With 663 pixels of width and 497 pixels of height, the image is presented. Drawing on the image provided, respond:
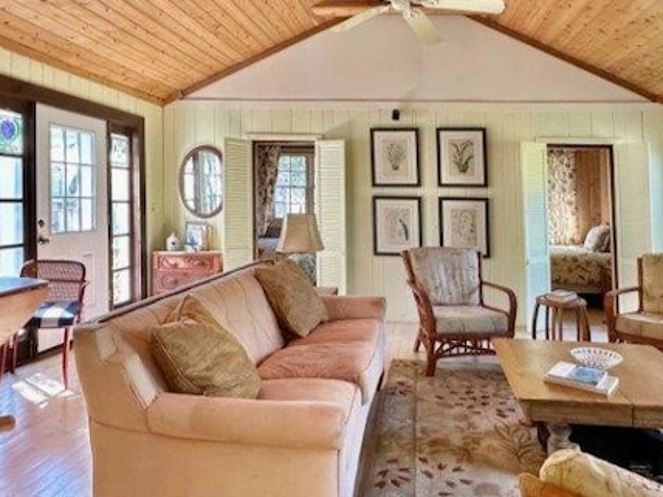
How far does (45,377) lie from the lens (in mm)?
4204

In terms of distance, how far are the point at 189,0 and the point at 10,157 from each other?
73.5 inches

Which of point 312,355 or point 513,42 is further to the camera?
point 513,42

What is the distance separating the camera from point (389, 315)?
6011 millimetres

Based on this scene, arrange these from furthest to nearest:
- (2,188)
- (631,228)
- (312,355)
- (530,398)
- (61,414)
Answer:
(631,228) → (2,188) → (61,414) → (312,355) → (530,398)

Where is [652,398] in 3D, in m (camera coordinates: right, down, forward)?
(1.35, 0.63, 2.06)

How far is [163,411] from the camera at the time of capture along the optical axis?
68.0 inches

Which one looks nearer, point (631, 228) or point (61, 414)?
point (61, 414)

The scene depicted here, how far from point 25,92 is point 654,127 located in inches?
234

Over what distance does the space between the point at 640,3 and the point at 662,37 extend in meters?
0.53

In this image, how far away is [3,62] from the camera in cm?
431

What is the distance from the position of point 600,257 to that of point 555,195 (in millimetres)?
2133

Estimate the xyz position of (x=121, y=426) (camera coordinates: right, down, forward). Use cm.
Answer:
(-69, 59, 179)

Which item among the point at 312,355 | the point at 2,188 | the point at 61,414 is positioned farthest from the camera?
the point at 2,188

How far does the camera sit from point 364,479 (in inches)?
95.2

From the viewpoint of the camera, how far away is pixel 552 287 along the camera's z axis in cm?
642

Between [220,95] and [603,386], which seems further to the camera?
[220,95]

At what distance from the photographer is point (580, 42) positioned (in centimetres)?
513

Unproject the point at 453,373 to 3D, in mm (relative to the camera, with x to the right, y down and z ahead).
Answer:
(941, 969, 3932)

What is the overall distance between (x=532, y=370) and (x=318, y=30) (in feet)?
15.7

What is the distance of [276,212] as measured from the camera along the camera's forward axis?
7.82 meters

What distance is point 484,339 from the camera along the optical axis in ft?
12.8

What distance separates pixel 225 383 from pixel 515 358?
162 centimetres
